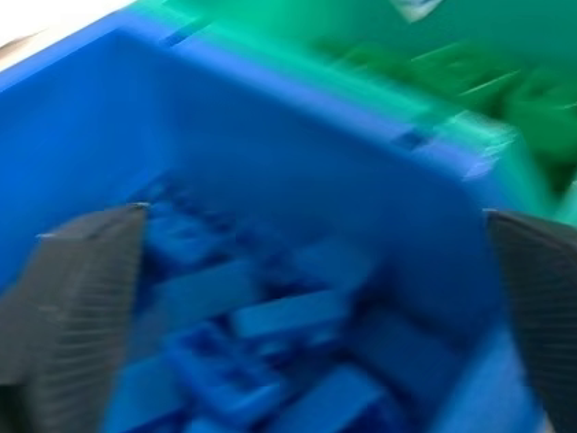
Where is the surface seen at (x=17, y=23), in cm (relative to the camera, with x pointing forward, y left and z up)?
(34.7, 18.1, 12.8)

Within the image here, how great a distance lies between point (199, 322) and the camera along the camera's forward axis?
17.4 centimetres

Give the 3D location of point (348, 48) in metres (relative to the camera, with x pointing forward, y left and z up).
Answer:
(0.272, -0.031, 0.086)

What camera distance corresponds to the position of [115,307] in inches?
3.23

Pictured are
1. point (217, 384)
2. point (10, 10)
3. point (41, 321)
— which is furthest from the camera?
point (10, 10)

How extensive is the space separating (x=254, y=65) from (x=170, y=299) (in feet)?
0.27

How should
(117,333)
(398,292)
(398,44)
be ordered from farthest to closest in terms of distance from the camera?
(398,44), (398,292), (117,333)

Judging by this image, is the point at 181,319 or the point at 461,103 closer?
the point at 181,319

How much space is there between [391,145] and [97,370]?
0.10m

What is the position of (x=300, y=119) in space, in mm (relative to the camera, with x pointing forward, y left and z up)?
(163, -4, 29)

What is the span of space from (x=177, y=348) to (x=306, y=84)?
8.8 centimetres

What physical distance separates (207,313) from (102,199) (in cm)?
7.5

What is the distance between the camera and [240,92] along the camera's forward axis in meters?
0.17

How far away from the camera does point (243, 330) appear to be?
0.16m

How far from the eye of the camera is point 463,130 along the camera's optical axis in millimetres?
141

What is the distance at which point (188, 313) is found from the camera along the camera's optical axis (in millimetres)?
178

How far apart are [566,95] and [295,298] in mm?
142

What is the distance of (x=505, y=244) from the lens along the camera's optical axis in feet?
0.31

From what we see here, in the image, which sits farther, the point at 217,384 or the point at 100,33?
the point at 100,33

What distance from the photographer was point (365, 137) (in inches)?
5.86

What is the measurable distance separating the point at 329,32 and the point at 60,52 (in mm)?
139

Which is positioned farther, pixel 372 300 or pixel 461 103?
pixel 461 103

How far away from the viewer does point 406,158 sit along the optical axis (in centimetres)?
14.3
